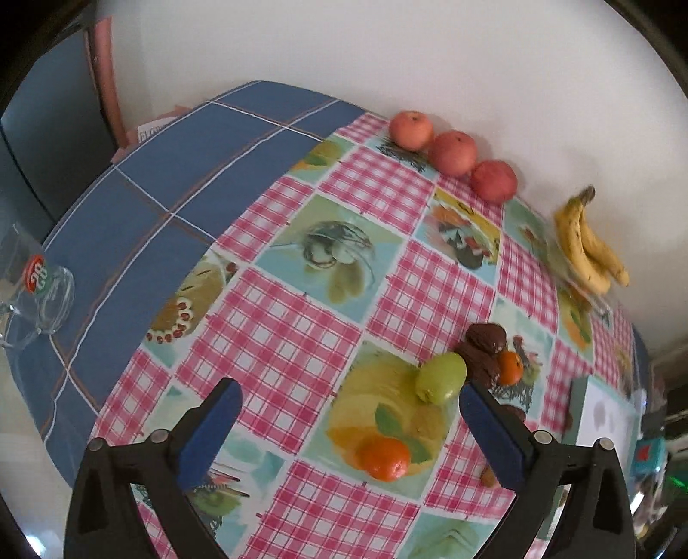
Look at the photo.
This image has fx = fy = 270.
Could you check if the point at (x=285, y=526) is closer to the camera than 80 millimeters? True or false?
false

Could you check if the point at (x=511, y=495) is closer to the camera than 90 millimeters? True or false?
false

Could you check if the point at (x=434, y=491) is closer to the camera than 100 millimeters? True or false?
false

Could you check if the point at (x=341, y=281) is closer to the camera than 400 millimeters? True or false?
true

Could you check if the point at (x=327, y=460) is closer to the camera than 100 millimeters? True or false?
false

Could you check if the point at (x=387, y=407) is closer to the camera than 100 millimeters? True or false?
false

